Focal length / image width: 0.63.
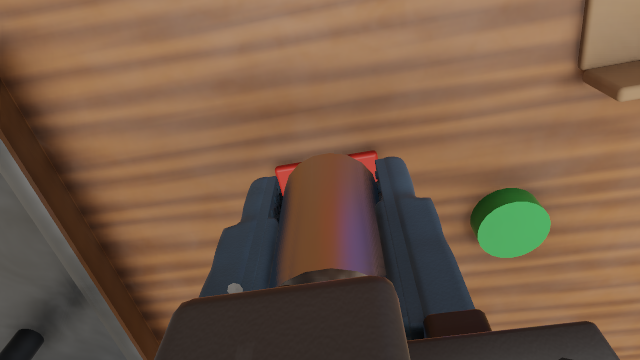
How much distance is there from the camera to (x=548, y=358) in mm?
63

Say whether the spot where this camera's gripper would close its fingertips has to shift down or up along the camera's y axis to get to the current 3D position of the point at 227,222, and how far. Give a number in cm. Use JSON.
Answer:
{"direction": "down", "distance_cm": 2.9}

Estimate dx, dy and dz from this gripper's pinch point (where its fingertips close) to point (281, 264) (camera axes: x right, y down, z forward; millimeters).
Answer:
(-15, 15, -51)

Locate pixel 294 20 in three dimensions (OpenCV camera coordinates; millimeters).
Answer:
(-17, -104, 266)

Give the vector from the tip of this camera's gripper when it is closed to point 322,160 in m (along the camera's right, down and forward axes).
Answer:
(-0.004, -0.014, -0.014)

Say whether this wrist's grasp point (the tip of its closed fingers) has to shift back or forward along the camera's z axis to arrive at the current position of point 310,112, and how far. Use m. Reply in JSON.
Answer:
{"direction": "forward", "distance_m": 0.140}

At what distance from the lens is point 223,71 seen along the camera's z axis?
0.931 ft

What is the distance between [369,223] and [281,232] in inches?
1.04

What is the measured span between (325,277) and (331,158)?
56mm

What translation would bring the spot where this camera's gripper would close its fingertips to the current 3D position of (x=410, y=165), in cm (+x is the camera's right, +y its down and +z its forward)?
(6.6, -1.8, 16.1)

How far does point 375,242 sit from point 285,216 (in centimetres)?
3.1

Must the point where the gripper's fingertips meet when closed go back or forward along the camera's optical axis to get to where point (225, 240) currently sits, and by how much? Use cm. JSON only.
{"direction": "back", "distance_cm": 3.6}

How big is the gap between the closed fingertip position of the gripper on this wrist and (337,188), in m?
0.030

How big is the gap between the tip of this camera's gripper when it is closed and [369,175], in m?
0.019

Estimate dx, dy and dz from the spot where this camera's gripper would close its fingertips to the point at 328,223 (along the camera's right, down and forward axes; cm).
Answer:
(-0.2, 0.5, -4.6)

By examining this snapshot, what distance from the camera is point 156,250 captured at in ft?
1.205

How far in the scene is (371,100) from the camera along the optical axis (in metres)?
0.292

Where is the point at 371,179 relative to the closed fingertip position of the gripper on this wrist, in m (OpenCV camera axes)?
(0.014, -0.007, -0.012)

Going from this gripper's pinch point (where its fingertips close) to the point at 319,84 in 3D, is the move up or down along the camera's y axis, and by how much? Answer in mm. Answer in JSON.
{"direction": "up", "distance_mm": 74}

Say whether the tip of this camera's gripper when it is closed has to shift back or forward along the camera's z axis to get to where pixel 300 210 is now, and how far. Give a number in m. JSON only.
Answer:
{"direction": "back", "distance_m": 0.036}
